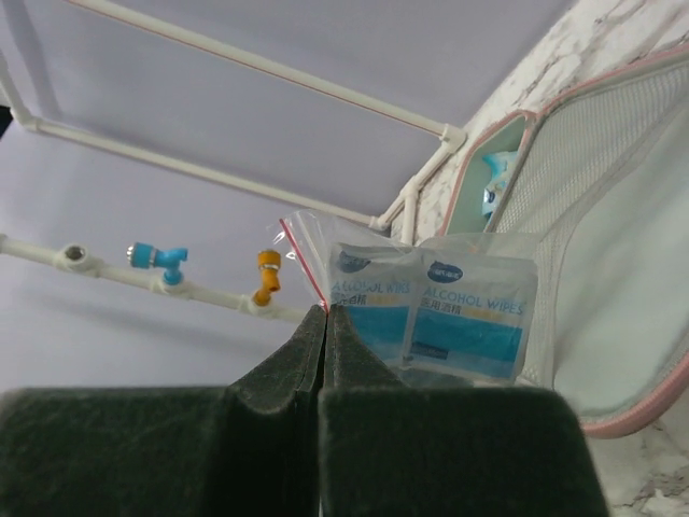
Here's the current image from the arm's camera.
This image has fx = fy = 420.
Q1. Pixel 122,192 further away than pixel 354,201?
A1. Nope.

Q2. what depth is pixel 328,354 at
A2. 98 mm.

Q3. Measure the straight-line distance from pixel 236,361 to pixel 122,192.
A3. 472 mm.

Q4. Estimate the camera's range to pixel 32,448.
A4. 31 mm.

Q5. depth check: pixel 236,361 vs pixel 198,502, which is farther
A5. Pixel 236,361.

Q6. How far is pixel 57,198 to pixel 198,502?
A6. 1091 mm.

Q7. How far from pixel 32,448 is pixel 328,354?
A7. 70 mm.

